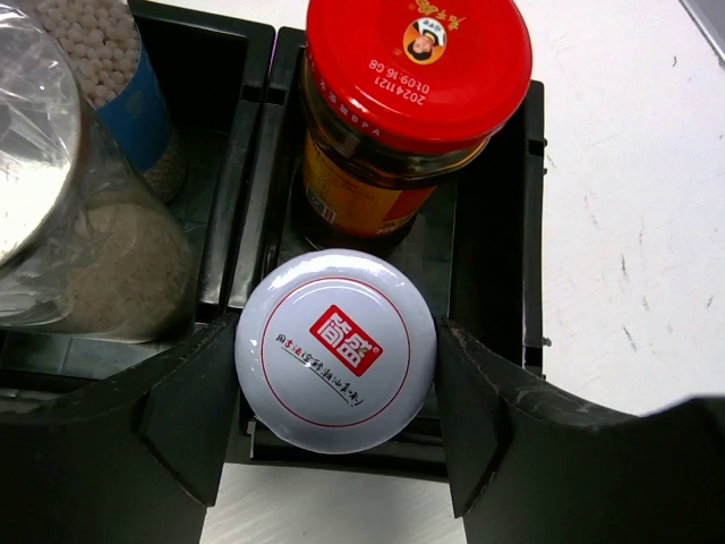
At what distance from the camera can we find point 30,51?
8.4 cm

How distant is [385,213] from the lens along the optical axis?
0.582 feet

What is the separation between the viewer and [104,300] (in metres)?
0.13

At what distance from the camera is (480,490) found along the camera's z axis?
0.300 feet

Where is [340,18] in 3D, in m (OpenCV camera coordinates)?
(-0.004, -0.069, 0.119)

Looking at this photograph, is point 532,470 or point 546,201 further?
point 546,201

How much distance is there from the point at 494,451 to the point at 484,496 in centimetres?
1.4

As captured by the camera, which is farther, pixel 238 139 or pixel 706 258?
pixel 706 258

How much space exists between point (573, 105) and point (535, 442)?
0.970 ft

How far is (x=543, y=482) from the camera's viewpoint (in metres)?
0.06

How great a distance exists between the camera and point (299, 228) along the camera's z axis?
9.36 inches

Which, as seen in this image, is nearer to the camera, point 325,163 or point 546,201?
point 325,163

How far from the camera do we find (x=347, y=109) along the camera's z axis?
11.7 centimetres

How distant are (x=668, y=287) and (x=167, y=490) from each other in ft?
0.98

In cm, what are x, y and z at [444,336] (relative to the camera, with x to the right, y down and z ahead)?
(2.6, 1.7, 12.7)

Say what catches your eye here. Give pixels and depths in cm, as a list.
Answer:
- pale jar (102, 261): 11.3 cm
- red logo (337, 350): 12.6 cm
- red-capped dark jar (416, 69): 11.8 cm
- blue-labelled jar (137, 102): 16.3 cm

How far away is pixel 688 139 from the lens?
0.30m

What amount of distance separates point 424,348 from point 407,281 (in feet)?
0.07
